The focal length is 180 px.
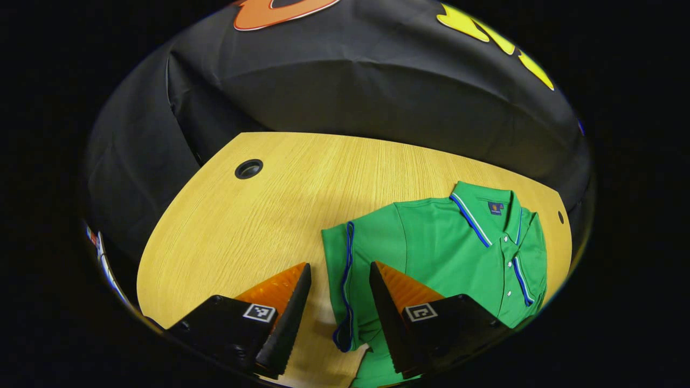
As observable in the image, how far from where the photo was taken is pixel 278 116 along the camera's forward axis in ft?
1.058

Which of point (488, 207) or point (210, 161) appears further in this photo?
point (210, 161)

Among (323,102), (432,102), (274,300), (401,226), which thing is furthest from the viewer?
(323,102)

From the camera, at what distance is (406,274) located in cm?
15.2

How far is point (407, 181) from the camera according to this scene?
0.245 metres

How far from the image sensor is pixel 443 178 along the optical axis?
0.253m

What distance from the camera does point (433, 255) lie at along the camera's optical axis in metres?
0.164

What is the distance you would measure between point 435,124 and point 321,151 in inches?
8.93

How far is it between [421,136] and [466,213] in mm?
197

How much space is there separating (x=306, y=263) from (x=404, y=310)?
10.3 centimetres

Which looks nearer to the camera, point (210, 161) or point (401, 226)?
point (401, 226)

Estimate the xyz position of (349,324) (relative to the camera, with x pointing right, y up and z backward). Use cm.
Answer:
(0.5, -12.9, -11.7)

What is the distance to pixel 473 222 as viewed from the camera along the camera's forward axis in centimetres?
18.4

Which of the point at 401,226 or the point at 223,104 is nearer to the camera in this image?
the point at 401,226

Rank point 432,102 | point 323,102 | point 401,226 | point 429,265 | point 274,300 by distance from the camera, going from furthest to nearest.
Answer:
1. point 323,102
2. point 432,102
3. point 401,226
4. point 429,265
5. point 274,300

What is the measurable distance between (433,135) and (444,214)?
196 millimetres

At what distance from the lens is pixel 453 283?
13.7 centimetres

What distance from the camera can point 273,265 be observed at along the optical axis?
15.7cm

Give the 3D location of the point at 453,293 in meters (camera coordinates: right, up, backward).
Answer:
(0.116, -0.115, -0.129)

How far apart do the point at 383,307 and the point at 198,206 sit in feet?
0.947

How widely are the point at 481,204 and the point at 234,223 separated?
354mm

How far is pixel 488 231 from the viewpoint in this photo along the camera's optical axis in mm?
171

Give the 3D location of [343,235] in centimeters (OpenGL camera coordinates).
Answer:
(-0.1, -4.6, -18.1)
